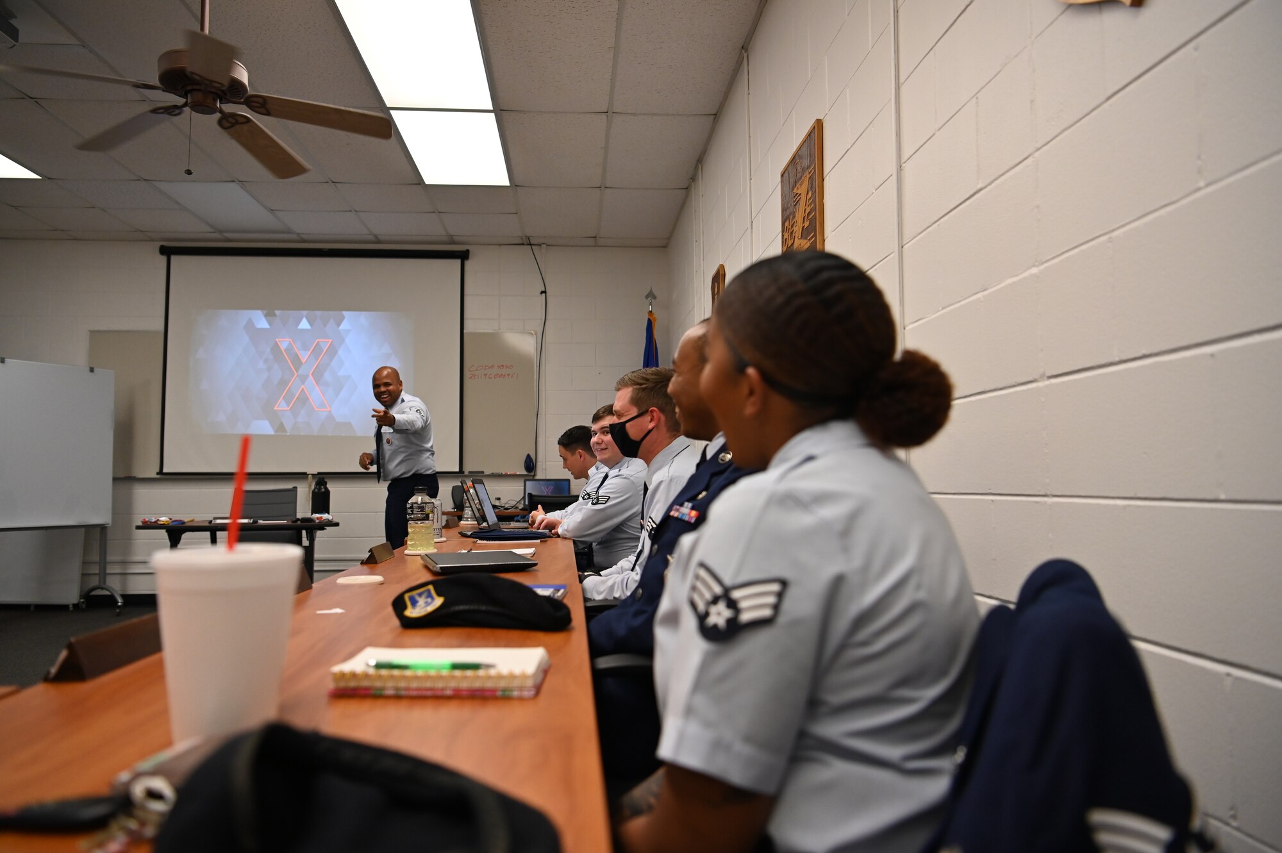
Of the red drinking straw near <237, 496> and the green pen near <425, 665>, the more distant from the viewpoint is the green pen.
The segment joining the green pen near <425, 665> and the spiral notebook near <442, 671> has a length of 2.5 cm.
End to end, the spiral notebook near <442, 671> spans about 22.2 cm.
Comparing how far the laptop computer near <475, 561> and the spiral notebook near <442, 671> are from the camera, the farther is the laptop computer.
